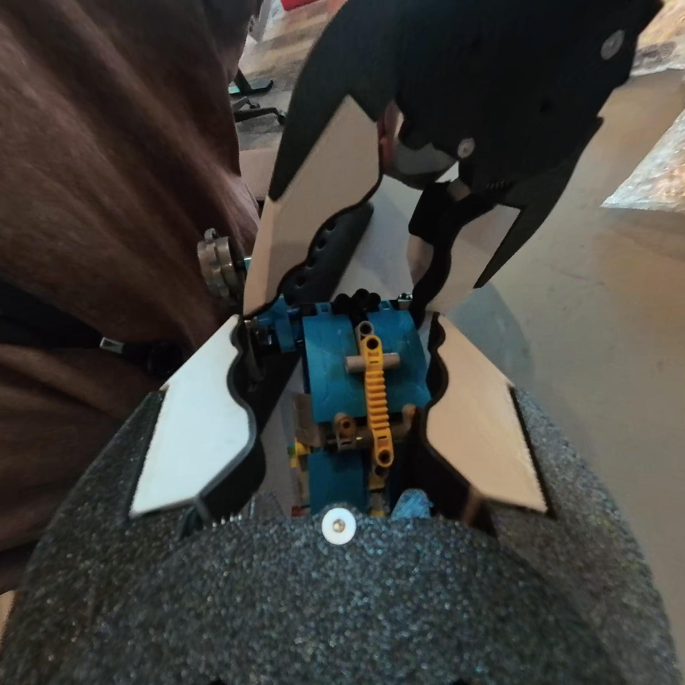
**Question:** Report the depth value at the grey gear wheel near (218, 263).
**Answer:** 14.0 cm

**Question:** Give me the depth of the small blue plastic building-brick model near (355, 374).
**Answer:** 12.9 cm

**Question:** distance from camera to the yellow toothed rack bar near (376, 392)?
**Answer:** 12.2 cm

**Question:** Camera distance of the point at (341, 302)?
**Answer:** 14.4 cm

